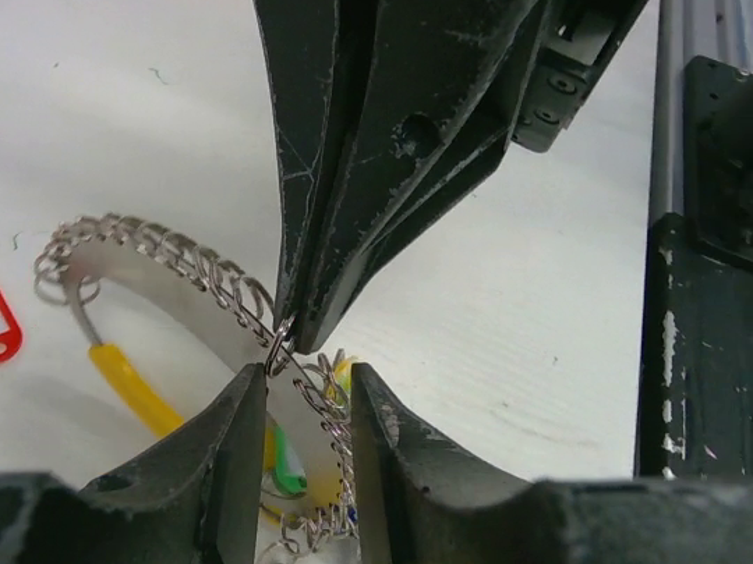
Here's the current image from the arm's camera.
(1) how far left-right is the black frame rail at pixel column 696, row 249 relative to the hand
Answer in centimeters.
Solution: That's 22.8 centimeters right.
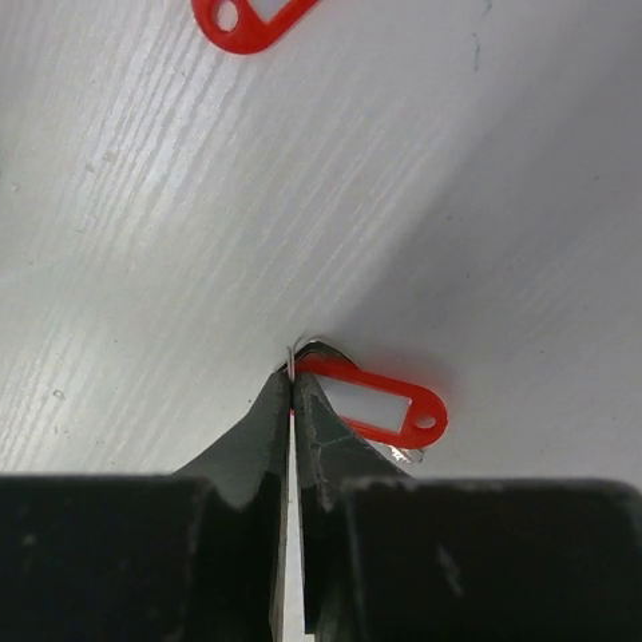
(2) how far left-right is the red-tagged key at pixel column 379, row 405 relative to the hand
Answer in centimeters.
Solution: That's 2.5 centimeters right.
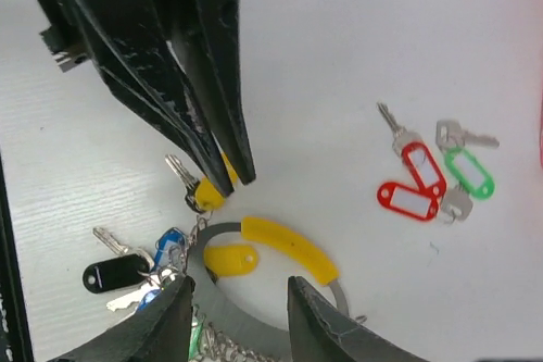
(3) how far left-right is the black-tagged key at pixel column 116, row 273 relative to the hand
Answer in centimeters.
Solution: That's 8.9 centimeters left.
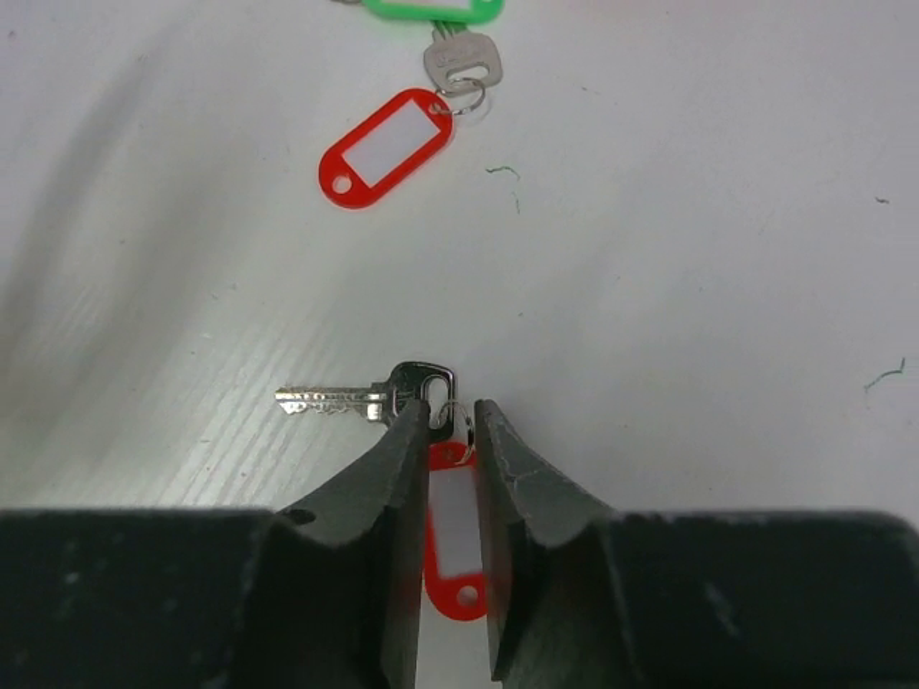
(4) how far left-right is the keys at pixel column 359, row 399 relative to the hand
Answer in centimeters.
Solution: That's 2.7 centimeters left.
